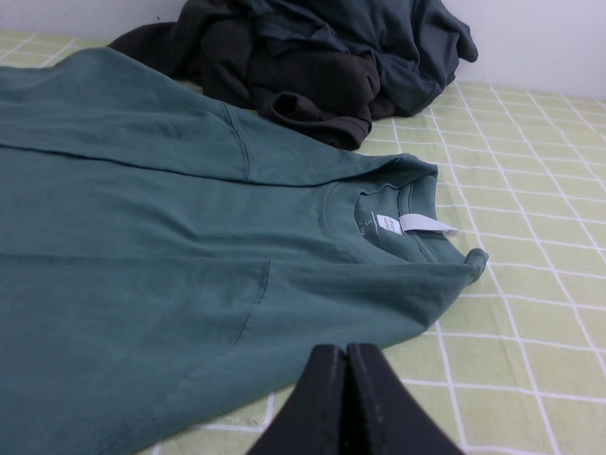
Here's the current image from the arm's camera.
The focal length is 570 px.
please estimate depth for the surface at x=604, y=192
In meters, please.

0.535 meters

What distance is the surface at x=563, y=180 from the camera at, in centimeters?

54.6 centimeters

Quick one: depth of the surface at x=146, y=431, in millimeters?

278 millimeters

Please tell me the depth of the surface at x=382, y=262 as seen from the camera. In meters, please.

0.405 meters

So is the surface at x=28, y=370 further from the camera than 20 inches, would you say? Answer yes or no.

no

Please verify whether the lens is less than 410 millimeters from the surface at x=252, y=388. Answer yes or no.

yes

